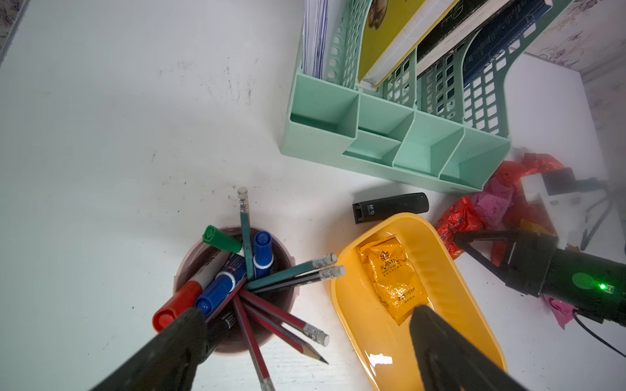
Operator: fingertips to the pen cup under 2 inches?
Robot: No
